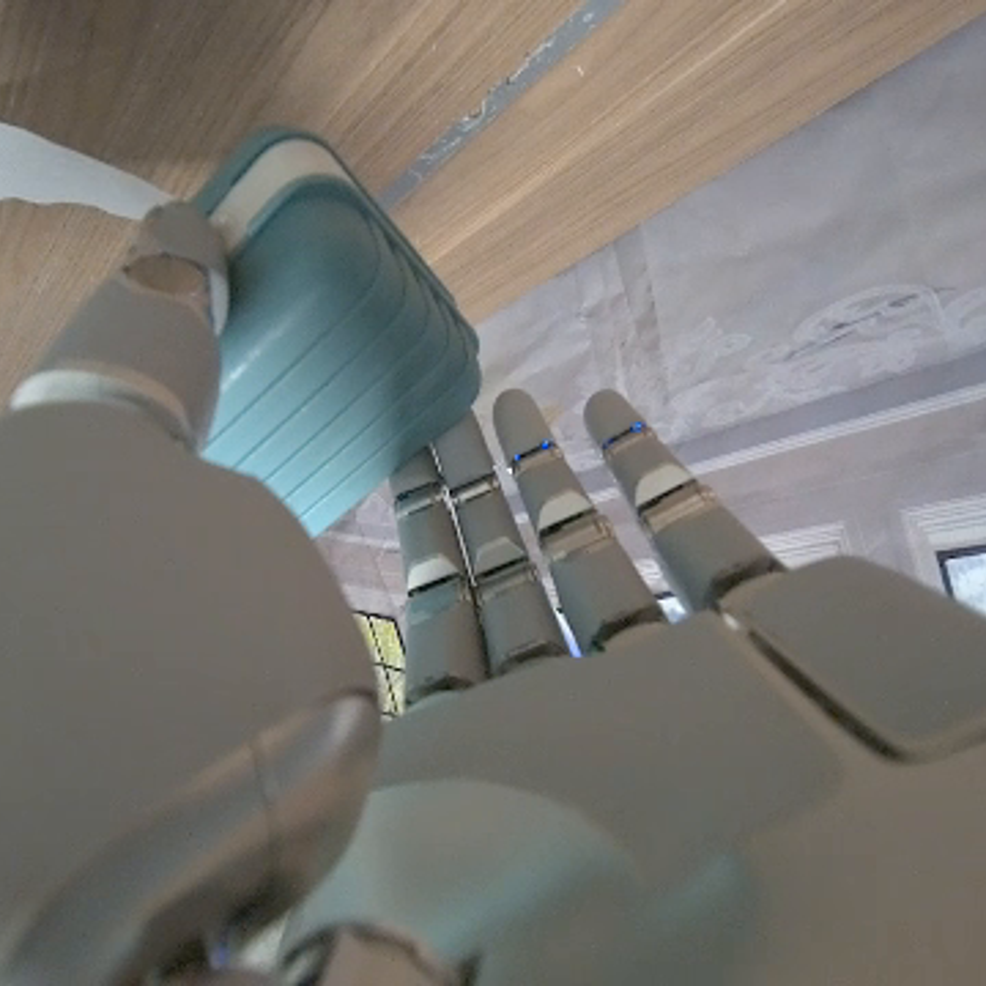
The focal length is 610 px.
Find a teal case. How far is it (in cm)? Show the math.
Position in the image: (346, 343)
Edges: (230, 256), (399, 461)
Size in pixels = √((399 - 230)² + (461 - 256)²) = 266 px
Actual size ≈ 5.7 cm
Depth = focal length × actual size / size in pixels = 610 × 5.7 / 266 = 13.1 cm
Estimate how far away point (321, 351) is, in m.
0.120
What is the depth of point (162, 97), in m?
0.244
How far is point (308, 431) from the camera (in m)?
0.135
